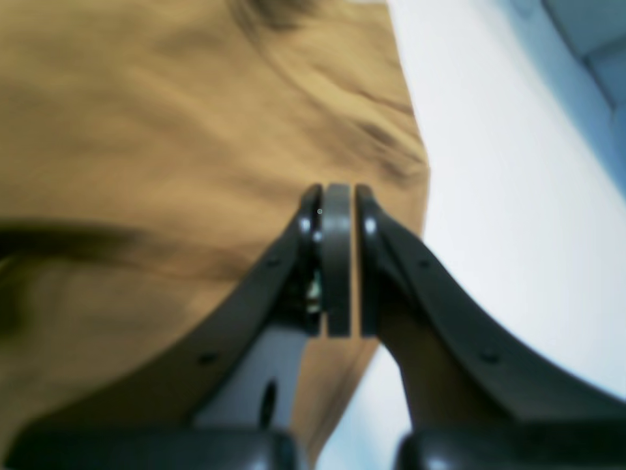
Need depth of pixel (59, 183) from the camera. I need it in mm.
161 mm

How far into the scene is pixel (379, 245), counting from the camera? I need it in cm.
9.1 cm

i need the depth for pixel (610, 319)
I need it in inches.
15.9 in

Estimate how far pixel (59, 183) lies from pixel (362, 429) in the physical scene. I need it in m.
0.208 m

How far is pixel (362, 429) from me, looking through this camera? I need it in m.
0.221 m

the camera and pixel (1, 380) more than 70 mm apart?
Yep

